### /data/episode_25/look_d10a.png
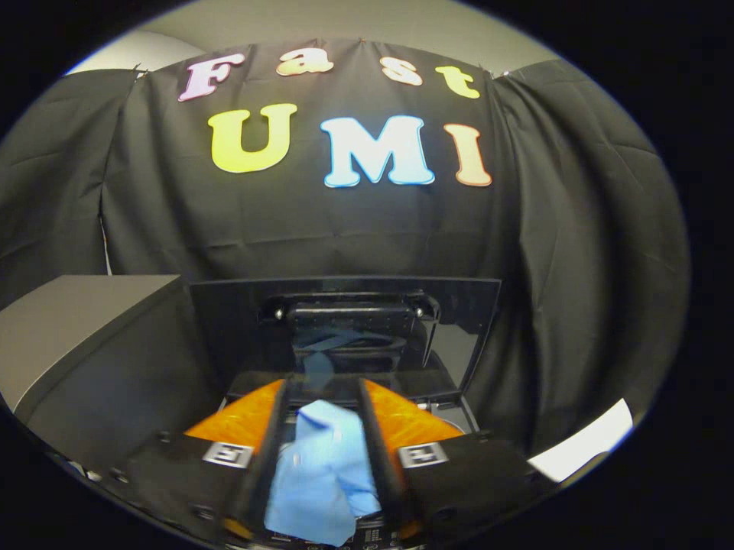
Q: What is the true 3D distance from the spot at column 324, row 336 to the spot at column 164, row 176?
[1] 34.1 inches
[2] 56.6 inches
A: 1
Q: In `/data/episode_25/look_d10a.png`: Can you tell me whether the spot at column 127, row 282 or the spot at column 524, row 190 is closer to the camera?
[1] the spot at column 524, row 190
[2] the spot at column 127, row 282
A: 2
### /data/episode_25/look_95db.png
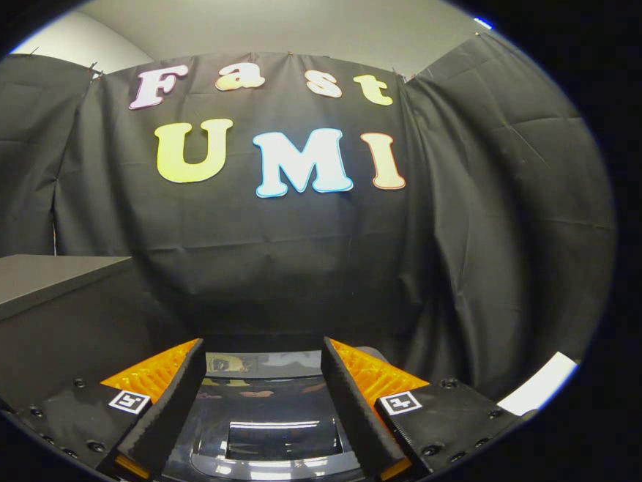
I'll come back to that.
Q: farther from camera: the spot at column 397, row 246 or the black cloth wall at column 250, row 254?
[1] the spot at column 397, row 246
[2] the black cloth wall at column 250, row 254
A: 1
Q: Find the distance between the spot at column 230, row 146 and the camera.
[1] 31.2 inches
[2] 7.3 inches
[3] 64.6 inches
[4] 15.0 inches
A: 1
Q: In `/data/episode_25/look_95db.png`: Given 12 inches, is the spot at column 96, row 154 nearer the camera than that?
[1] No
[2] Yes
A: 1
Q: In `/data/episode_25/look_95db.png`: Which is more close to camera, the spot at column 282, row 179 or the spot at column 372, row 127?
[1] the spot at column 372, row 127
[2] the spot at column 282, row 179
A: 2
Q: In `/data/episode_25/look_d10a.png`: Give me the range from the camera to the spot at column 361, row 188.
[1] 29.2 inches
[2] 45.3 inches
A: 1
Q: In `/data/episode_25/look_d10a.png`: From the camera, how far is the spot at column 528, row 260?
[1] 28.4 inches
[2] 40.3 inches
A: 1
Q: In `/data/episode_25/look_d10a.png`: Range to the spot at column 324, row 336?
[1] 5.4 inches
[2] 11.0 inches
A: 2
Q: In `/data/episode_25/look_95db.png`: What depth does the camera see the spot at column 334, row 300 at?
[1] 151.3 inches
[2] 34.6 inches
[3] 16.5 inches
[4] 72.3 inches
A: 2
